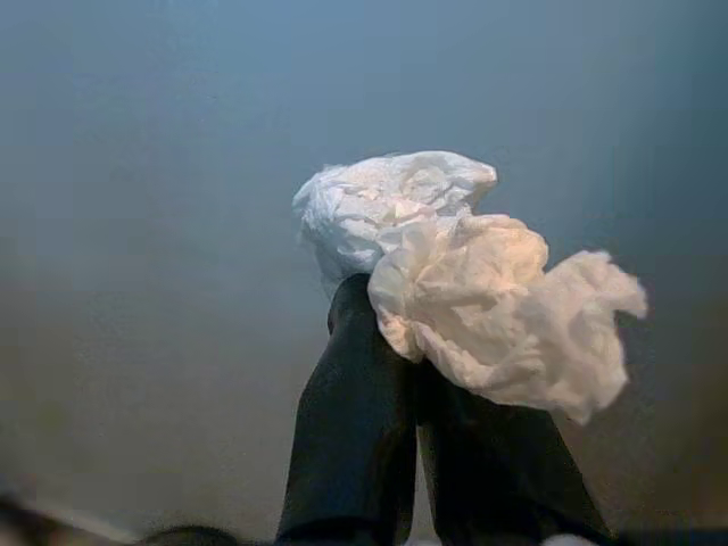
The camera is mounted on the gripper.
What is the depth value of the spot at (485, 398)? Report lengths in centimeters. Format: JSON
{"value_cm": 6.3}
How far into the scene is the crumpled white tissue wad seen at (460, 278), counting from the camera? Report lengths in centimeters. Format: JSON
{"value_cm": 6.5}
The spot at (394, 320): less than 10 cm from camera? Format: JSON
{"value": true}
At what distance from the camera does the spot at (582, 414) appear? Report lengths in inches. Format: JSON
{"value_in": 2.4}
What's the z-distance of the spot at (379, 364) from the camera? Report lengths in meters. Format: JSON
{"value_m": 0.064}
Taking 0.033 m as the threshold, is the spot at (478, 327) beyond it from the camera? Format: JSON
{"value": true}
